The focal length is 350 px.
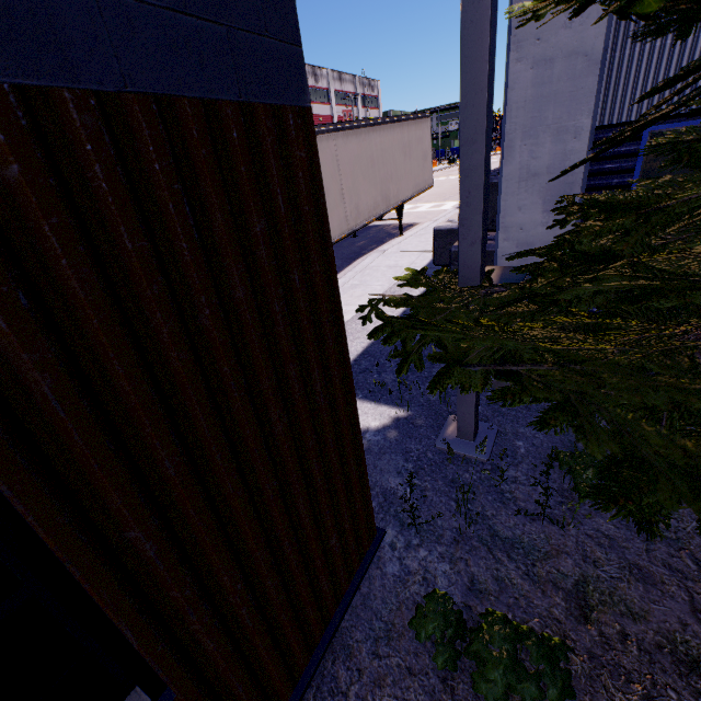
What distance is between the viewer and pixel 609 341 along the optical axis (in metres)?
0.94

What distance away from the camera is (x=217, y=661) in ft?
4.95

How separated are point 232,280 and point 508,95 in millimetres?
4634

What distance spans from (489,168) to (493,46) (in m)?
0.67

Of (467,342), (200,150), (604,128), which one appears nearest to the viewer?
(467,342)

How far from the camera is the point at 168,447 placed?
3.84 ft

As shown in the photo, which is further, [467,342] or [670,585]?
[670,585]

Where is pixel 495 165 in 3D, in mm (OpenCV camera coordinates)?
(20263, -25769, 48938)

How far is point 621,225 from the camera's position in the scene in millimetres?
1822

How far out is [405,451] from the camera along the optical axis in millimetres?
3635

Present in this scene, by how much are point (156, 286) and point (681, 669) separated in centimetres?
334

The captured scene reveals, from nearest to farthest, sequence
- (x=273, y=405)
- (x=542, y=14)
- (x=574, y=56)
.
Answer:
(x=273, y=405)
(x=542, y=14)
(x=574, y=56)

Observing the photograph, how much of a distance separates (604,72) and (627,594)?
4.88 m

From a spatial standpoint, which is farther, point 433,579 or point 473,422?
point 473,422

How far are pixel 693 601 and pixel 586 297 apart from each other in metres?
2.21

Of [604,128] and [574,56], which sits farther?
[604,128]

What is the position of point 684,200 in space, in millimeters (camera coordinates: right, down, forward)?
(1595, -715, 1676)

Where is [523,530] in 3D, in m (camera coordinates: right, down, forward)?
(1.37, 1.43, 2.79)

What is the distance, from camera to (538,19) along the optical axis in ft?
8.22

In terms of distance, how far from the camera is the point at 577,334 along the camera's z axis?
1015 mm

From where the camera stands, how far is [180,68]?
40.9 inches

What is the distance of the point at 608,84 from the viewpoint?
153 inches

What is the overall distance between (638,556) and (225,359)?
313cm
